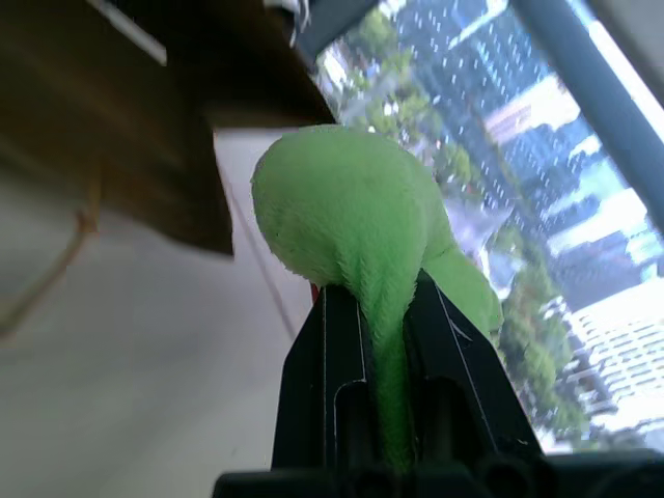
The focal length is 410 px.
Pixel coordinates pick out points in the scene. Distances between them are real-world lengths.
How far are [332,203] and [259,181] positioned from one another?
2.4cm

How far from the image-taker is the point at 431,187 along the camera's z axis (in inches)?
3.91

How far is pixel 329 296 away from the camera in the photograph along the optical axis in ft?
0.252

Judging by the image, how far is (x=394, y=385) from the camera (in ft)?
0.224

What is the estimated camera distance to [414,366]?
66mm

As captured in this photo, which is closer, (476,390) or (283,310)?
(476,390)

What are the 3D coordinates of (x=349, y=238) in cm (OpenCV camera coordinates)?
(0.4, -0.2, 7.9)

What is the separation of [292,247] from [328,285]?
1.5 centimetres

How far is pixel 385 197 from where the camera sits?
83 millimetres

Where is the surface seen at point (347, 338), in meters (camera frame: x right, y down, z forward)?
(0.003, 0.014, 0.067)

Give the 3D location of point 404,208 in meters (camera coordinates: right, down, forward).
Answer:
(0.015, -0.008, 0.082)

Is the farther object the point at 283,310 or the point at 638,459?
the point at 283,310

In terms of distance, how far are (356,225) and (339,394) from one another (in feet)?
0.106

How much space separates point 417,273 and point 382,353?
0.71 inches

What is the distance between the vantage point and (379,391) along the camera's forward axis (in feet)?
0.221

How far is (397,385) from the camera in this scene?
6.8 cm

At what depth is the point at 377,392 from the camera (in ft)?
0.218

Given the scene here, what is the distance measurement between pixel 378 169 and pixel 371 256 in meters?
0.022

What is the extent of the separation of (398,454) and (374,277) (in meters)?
0.029

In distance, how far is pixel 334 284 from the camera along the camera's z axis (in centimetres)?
8.1
